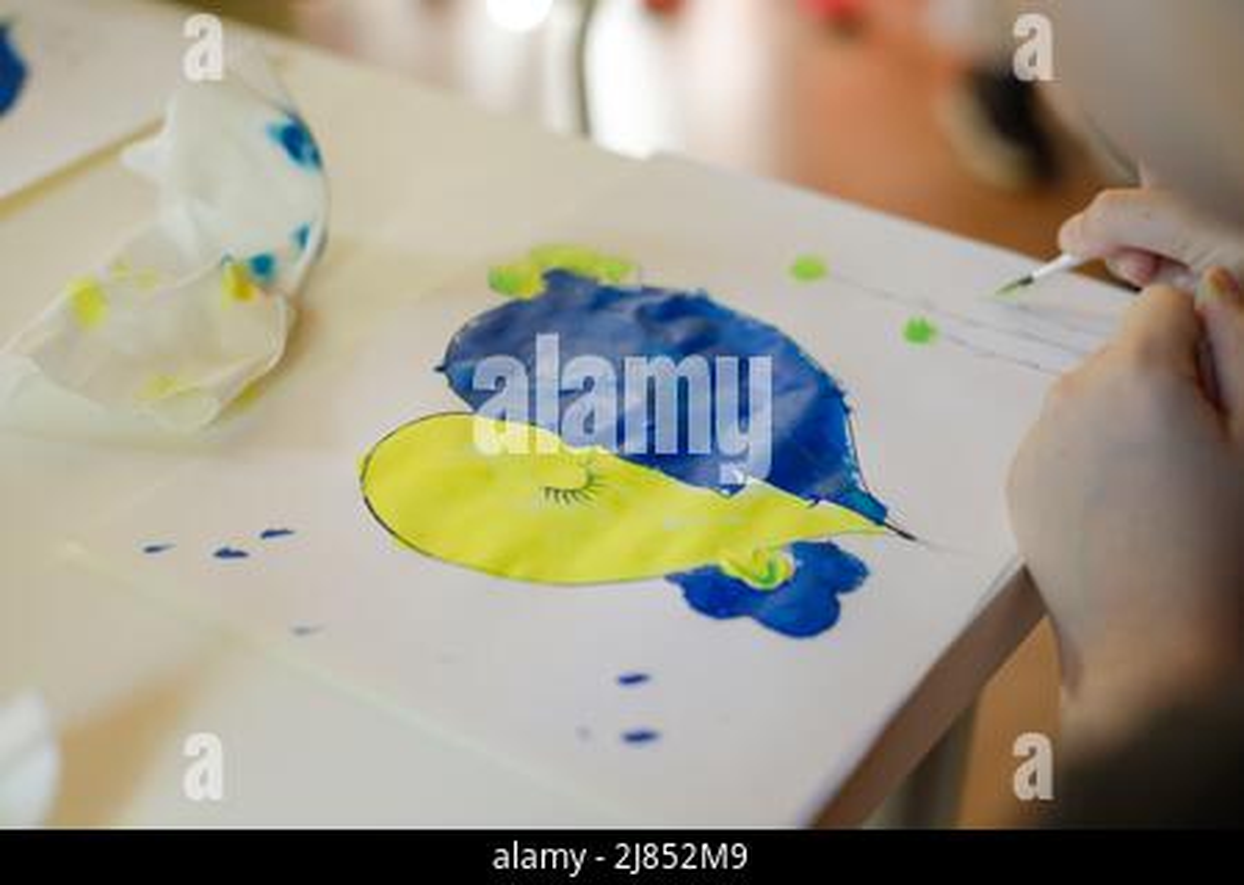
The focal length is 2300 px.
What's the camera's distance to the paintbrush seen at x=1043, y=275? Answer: about 0.735m
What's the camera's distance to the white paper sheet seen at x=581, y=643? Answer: about 0.595m
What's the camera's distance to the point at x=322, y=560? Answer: about 0.620m
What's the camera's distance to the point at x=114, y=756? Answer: about 0.575m
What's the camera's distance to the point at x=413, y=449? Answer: about 0.661m
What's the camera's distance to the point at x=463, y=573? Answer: about 0.616m
